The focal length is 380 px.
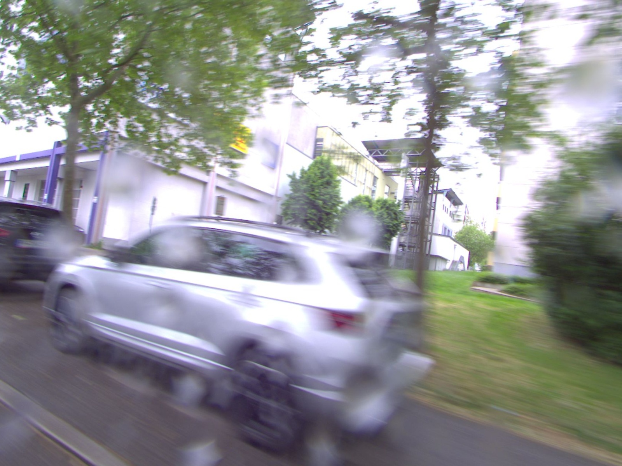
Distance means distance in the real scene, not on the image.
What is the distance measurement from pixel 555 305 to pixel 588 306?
2.99 feet

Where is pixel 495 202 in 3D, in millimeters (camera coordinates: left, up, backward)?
(-15305, 2409, -32425)

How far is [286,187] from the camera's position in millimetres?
33725

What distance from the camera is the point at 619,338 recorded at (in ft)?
25.5

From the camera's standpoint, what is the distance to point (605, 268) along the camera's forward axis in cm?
961

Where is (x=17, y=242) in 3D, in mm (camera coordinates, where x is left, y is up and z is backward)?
(4605, -139, -5871)

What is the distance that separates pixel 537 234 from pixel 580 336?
2.40 metres

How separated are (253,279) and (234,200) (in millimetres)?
25884

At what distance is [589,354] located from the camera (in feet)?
27.3

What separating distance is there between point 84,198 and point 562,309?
87.4ft

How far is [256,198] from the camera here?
29.8 meters

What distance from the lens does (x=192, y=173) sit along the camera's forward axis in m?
24.1

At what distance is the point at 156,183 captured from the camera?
22.4m

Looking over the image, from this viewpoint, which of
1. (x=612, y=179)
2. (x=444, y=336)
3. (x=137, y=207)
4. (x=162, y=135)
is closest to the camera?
(x=444, y=336)

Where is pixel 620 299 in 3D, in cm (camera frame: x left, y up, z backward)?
(-642, -133, -814)

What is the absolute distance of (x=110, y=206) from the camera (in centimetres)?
2278

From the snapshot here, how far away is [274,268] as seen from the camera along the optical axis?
293 cm

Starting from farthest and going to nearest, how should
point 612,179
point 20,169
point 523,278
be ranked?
point 20,169
point 523,278
point 612,179

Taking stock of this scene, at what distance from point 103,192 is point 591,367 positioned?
2038 centimetres

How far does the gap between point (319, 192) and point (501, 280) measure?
13.9 meters

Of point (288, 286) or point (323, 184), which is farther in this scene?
point (323, 184)

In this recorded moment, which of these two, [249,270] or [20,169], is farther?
[20,169]

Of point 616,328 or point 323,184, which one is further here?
point 323,184
